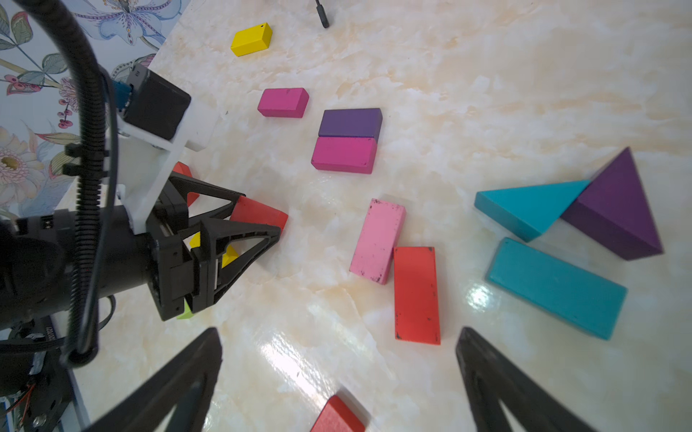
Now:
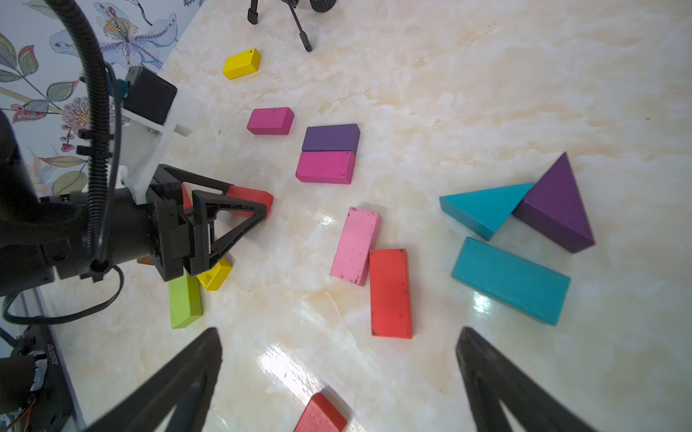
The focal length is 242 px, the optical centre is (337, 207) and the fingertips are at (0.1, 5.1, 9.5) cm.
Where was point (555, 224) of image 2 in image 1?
[614, 229]
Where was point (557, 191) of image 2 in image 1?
[618, 191]
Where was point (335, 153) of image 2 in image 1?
[355, 139]
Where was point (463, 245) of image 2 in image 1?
[499, 246]
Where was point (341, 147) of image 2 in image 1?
[362, 133]
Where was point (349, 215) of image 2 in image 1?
[371, 207]
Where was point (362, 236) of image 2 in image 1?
[386, 231]
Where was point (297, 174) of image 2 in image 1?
[312, 161]
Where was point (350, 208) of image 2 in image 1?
[372, 200]
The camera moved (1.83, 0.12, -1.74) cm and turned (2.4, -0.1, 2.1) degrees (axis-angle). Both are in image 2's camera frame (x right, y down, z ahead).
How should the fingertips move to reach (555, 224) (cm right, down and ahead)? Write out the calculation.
Same point in image 1: (614, 229)
Lens distortion: small
Corrected for the turn = (614, 229) rotated by (-2.4, 0.1, -2.1) degrees = (617, 229)
Disparity in x = 617 - 555 = 62 px
Pixels from centre = 617 - 337 = 280 px
Depth = (focal length * move right - pixels from centre * move ahead) / disparity = (242 * 1.83 - 280 * (-1.74)) / 62 = (442.86 - (-487.2)) / 62 = 930.06 / 62 = 15.0 cm
Right of the camera = (x - centre x) * depth / focal length = (555 - 337) * 15.0 / 242 = 13.5 cm
Down from the camera = (y - centre y) * depth / focal length = (224 - 207) * 15.0 / 242 = 1.1 cm
Offset = (right, down, depth) - fingertips = (13.5, 1.1, 15.0) - (0.1, 5.1, 9.5) = (13.4, -4.0, 5.5) cm
Is that point where the fingertips would close? no
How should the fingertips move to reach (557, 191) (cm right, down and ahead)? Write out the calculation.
Same point in image 1: (618, 191)
Lens distortion: small
Corrected for the turn = (618, 191) rotated by (-2.4, 0.1, -2.1) degrees = (618, 191)
Disparity in x = 618 - 557 = 61 px
Pixels from centre = 618 - 337 = 281 px
Depth = (focal length * move right - pixels from centre * move ahead) / disparity = (242 * 1.83 - 281 * (-1.74)) / 61 = (442.86 - (-488.94)) / 61 = 931.8 / 61 = 15.3 cm
Right of the camera = (x - centre x) * depth / focal length = (557 - 337) * 15.3 / 242 = 13.9 cm
Down from the camera = (y - centre y) * depth / focal length = (191 - 207) * 15.3 / 242 = -1.0 cm
Offset = (right, down, depth) - fingertips = (13.9, -1.0, 15.3) - (0.1, 5.1, 9.5) = (13.8, -6.1, 5.8) cm
Is that point where the fingertips would close? no
